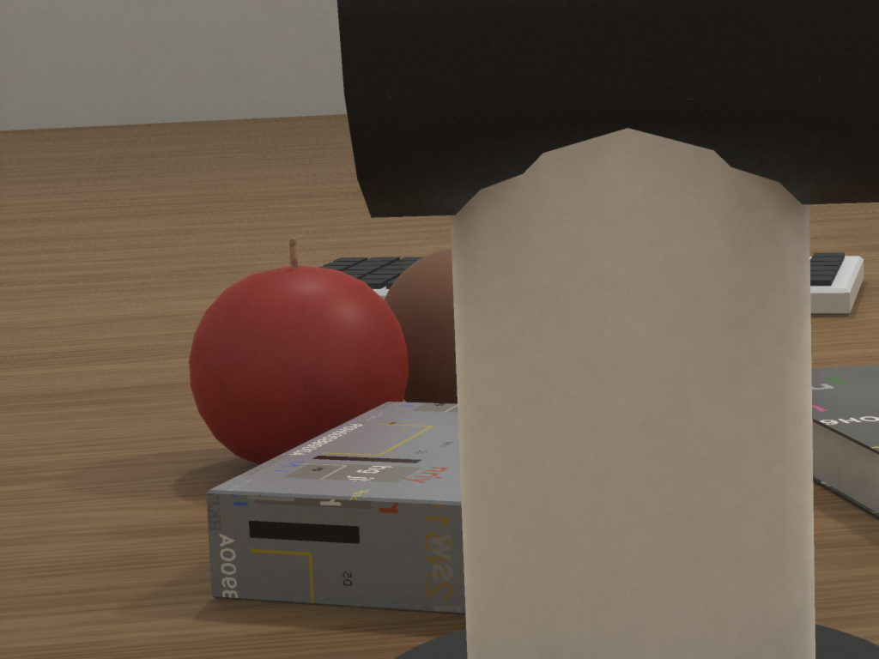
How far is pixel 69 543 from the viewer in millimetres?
660

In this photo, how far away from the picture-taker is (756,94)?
1.118ft

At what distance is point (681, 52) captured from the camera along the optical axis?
33.8 cm

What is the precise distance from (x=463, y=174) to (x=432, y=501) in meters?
0.22

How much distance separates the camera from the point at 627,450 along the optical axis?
35.6cm

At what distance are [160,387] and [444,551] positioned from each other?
0.38 meters

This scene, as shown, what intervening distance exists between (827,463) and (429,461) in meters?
0.15

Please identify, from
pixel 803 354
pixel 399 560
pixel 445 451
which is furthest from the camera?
pixel 445 451

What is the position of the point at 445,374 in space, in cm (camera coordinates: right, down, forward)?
(0.2, 1.6, 79.0)

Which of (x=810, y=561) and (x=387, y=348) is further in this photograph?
(x=387, y=348)

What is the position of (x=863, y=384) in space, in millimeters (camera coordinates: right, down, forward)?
(148, 19, 754)

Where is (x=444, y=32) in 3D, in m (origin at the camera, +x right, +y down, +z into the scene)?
(0.001, -0.047, 0.340)

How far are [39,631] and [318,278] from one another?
0.20 m

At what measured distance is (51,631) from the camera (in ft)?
1.86

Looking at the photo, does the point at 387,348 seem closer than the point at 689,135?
No

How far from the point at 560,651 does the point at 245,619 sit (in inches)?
8.64

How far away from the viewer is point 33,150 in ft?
8.54

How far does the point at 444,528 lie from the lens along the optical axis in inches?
22.18

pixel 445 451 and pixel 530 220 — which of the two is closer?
pixel 530 220

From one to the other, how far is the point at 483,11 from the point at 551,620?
0.10 metres

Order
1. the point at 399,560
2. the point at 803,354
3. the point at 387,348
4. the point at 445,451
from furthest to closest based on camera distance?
the point at 387,348, the point at 445,451, the point at 399,560, the point at 803,354

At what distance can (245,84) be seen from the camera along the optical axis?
3143 mm

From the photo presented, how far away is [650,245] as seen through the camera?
0.35m
